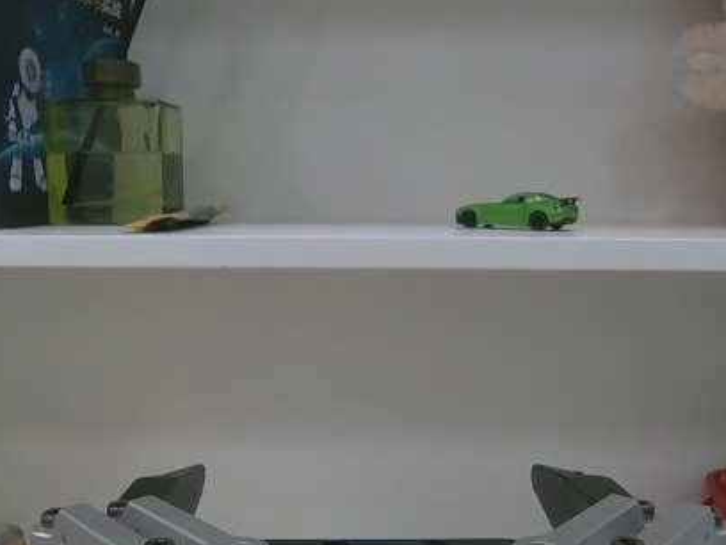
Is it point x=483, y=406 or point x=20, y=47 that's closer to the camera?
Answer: point x=20, y=47
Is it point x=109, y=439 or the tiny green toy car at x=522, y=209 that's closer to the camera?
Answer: tiny green toy car at x=522, y=209
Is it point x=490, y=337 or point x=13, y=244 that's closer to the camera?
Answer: point x=13, y=244
